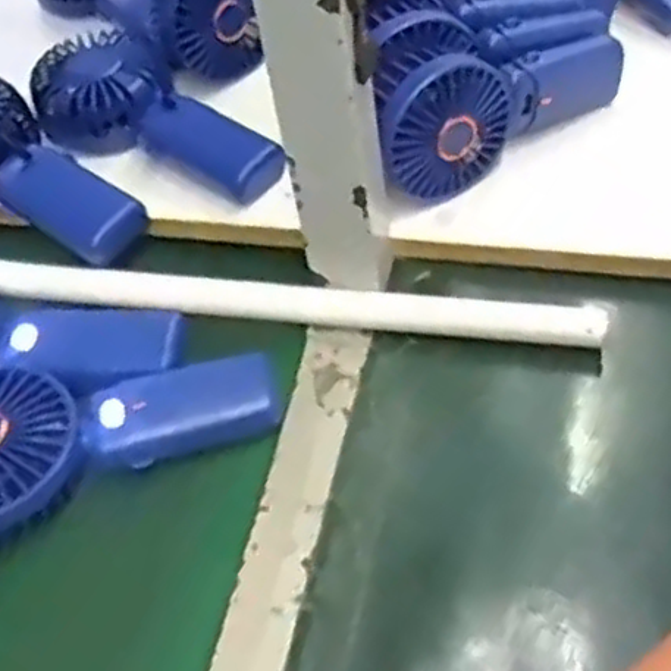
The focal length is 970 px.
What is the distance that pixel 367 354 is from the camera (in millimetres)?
536

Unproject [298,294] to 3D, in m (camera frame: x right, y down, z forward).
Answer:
(-0.019, -0.024, 0.544)

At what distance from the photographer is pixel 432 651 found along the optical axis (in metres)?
0.441

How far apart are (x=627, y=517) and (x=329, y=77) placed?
25.1cm

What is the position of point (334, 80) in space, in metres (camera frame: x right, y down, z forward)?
(-0.001, -0.114, 0.426)

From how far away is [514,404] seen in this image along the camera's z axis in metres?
0.514

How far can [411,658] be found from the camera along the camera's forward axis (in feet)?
1.440

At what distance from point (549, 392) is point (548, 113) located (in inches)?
7.06

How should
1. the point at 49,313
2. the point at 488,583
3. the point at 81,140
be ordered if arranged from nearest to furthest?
the point at 488,583 → the point at 49,313 → the point at 81,140

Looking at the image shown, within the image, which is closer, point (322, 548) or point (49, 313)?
point (322, 548)

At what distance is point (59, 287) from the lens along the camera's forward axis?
1.872 ft

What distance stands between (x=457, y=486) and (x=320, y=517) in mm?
67

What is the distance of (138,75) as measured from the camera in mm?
610

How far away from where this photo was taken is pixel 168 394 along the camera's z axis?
0.521 m

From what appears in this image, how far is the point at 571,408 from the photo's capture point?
1.652 feet

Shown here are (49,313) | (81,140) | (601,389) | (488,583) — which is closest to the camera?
(488,583)

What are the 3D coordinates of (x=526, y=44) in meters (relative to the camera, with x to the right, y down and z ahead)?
(0.119, -0.181, 0.582)

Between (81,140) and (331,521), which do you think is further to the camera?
(81,140)

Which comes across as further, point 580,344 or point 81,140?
point 81,140

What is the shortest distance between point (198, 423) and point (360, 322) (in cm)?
10.0

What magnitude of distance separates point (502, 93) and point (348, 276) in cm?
13.8

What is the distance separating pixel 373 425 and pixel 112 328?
0.511ft

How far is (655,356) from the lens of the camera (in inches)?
20.35
